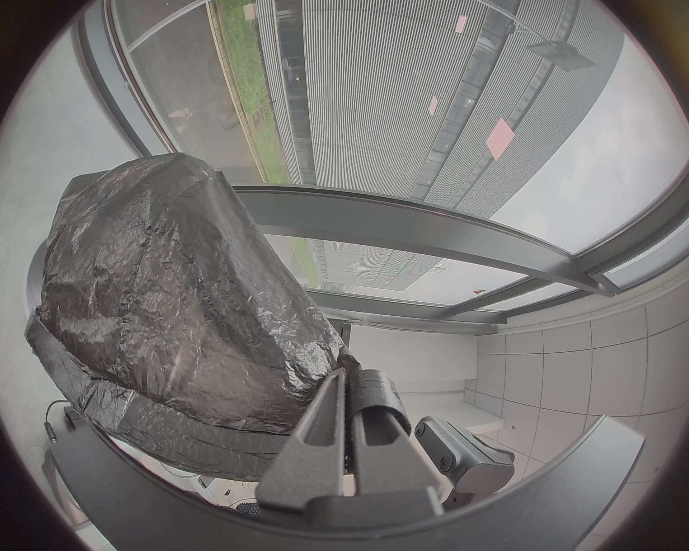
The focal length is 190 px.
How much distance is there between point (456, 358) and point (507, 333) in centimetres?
88.1

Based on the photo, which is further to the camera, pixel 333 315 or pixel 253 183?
pixel 333 315

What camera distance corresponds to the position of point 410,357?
8.142 ft

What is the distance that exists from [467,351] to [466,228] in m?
2.928

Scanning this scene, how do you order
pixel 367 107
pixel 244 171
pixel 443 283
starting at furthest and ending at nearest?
pixel 443 283, pixel 244 171, pixel 367 107

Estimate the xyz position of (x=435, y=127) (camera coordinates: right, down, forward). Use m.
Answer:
(0.216, -0.354, 0.343)

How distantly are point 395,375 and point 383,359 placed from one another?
327mm

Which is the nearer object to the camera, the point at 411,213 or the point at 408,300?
the point at 411,213

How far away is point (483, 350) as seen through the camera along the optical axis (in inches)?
99.88

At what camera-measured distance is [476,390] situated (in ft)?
8.155

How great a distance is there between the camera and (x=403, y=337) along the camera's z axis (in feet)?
8.213

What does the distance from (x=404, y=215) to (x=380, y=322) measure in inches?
72.39

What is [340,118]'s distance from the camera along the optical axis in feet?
1.174

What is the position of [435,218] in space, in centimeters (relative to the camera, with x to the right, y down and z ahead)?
(30.8, -19.4, 57.6)

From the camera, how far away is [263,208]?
57.0 centimetres

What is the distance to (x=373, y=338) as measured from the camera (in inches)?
96.51

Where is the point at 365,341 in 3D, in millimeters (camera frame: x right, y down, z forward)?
(283, 881, 2431)

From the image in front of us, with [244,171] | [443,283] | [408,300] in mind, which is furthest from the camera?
[408,300]

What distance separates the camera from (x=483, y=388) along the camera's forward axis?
2341mm

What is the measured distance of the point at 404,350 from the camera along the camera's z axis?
248.4cm

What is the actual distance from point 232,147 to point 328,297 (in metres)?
1.599

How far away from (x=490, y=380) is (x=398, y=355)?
163.1cm

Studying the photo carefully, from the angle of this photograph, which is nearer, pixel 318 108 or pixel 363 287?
pixel 318 108
